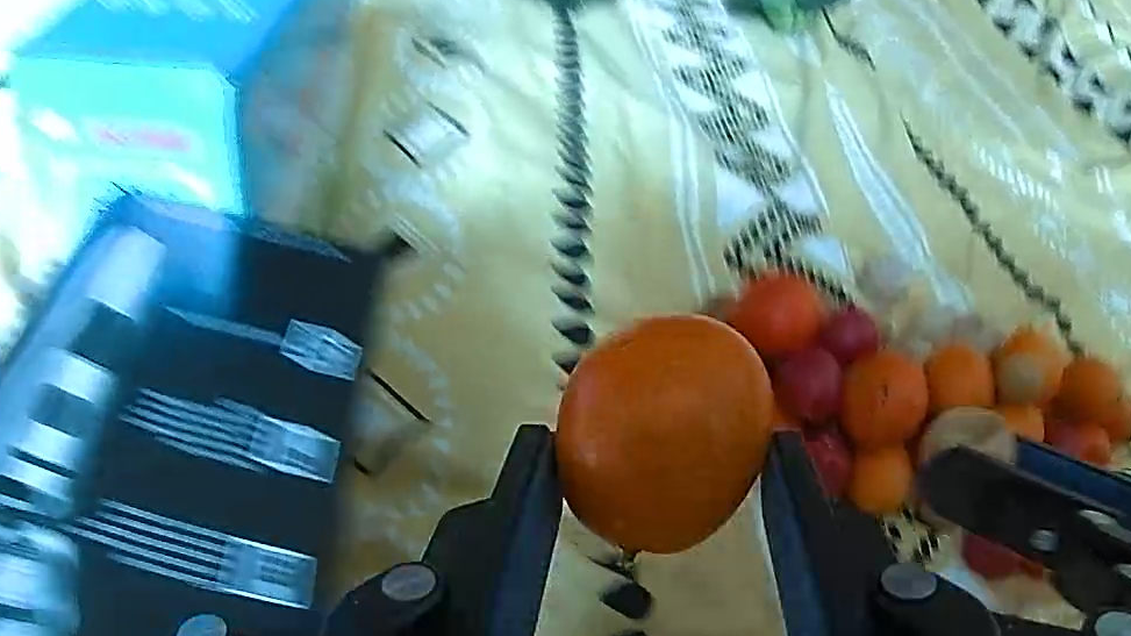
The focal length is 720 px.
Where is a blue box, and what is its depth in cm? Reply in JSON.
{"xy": [195, 52], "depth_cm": 15.0}
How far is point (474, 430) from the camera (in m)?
0.253
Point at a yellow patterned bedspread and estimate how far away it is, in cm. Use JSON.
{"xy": [963, 99], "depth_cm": 67.3}
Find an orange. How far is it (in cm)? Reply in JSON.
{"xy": [666, 433], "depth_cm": 9.8}
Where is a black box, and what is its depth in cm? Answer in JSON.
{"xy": [126, 448], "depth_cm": 10.8}
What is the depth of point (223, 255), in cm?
15.8
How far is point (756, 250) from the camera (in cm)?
39.4
